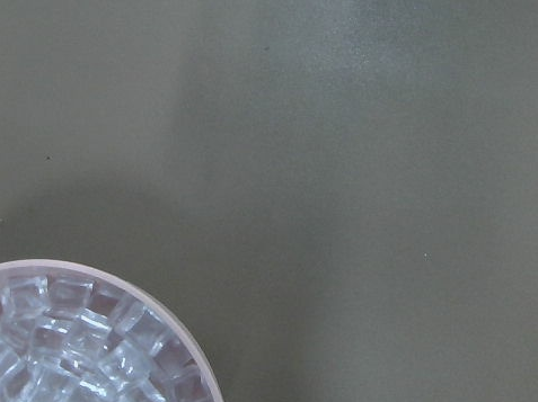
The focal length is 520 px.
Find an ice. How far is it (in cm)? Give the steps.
Location: (69, 292)
Endpoints: (49, 295), (89, 300)
Size in the image = √((89 - 49)² + (300 - 295)²) = 40 px
Real size ≈ 2.4 cm
Depth = focal length · real size / size in the image = 520 · 2.4 / 40 = 31.2 cm
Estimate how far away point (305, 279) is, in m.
0.340
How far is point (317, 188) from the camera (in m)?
0.346
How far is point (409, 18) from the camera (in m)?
0.350
